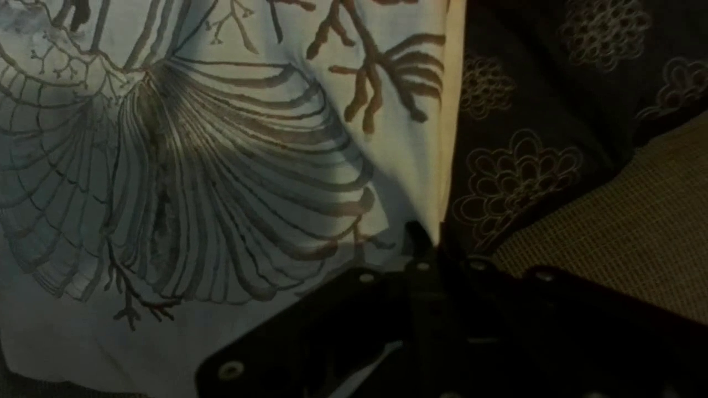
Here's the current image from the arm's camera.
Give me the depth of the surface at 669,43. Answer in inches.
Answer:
9.7 in, roughly.
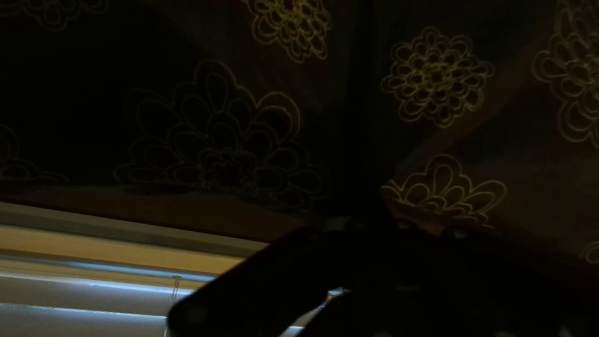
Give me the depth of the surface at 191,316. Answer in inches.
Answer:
3.3 in, roughly.
